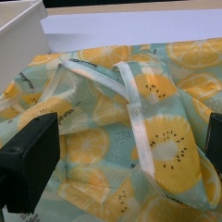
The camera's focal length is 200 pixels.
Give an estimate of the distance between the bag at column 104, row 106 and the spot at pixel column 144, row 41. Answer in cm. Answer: Roughly 17.5 centimetres.
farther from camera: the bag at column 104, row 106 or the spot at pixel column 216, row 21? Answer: The spot at pixel column 216, row 21 sits farther back.
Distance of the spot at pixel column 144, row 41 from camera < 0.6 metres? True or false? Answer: True.
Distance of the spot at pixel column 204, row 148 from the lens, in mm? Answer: I'd say 115 millimetres.
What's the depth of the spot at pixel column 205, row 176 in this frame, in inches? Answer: 4.6 inches, roughly.
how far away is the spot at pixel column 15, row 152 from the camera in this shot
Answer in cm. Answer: Estimated at 6.6 centimetres.
